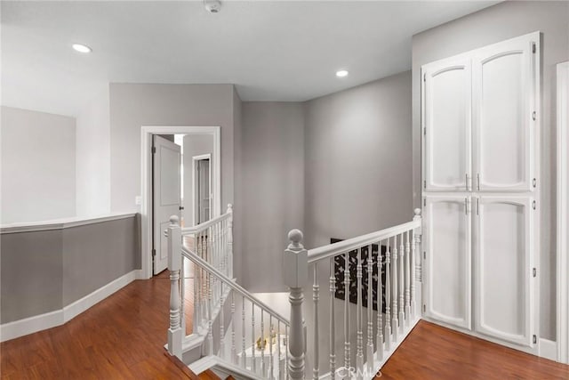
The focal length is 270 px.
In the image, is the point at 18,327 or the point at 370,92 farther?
the point at 370,92

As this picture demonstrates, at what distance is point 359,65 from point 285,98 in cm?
156

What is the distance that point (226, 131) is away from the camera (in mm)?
3840

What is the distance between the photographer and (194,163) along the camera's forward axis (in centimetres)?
721

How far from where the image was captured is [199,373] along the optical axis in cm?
221

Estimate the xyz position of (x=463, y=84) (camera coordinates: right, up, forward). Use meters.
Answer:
(1.51, 0.88, 2.31)

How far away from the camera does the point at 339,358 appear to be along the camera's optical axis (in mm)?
4227

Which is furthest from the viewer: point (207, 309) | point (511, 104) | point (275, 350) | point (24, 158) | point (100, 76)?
point (275, 350)

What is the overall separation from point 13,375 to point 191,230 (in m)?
1.42

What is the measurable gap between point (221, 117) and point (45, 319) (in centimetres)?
284

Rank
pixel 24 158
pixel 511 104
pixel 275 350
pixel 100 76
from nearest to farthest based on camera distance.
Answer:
pixel 511 104, pixel 100 76, pixel 24 158, pixel 275 350

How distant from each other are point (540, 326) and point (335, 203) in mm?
2717

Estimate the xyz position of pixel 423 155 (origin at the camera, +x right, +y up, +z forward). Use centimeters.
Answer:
(129, 32, 255)

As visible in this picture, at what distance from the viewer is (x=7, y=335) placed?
2.22 metres

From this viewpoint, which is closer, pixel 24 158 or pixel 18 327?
pixel 18 327

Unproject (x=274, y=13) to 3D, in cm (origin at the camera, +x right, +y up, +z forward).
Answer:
(-9, 147, 229)

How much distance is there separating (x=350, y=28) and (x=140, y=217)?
340cm

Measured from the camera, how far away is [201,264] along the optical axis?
2.11 metres

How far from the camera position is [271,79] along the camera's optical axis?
3.72m

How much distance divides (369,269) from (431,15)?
218cm

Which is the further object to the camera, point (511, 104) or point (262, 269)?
point (262, 269)

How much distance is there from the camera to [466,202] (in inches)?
89.6

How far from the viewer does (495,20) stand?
2.18 metres
